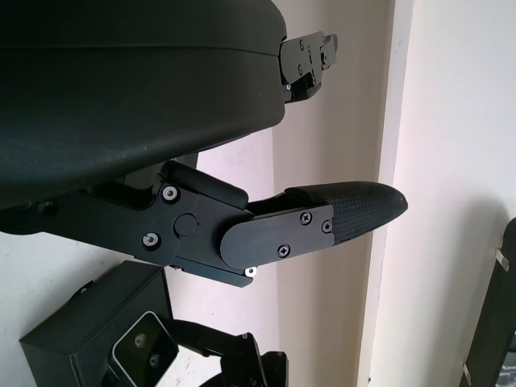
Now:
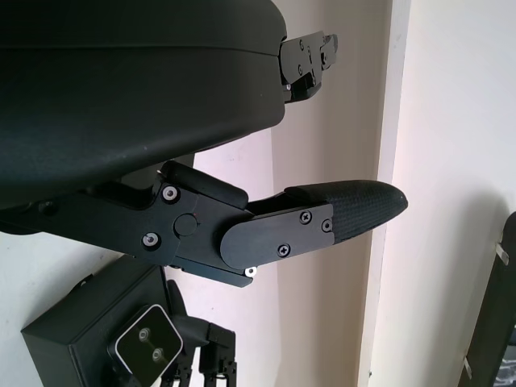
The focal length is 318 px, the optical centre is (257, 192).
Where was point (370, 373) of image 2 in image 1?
[369, 379]
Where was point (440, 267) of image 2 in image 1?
[440, 272]
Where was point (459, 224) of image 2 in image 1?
[460, 230]
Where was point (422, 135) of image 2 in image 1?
[423, 141]
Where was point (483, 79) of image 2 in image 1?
[484, 85]
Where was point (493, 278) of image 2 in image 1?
[492, 284]
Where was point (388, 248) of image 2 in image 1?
[388, 253]
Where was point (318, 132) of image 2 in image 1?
[318, 136]
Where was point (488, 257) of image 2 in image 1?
[489, 263]
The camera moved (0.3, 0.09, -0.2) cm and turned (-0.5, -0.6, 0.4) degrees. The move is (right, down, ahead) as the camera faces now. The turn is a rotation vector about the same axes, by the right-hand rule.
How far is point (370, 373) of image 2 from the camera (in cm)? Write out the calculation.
Same point in image 1: (369, 379)
Lens distortion: small
With the camera's turn undone = (369, 379) rotated by (0.5, 0.6, -0.4) degrees = (373, 375)
Disparity in x = 373 - 370 = 3 px, too small to triangulate
Depth: about 35.3 cm
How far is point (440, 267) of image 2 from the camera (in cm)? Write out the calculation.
Same point in image 1: (440, 272)
Lens distortion: small
With the camera's turn undone = (440, 272) rotated by (0.5, 0.6, -0.4) degrees = (445, 268)
Disparity in x = 445 - 440 = 5 px, too small to triangulate
Depth: about 28.7 cm
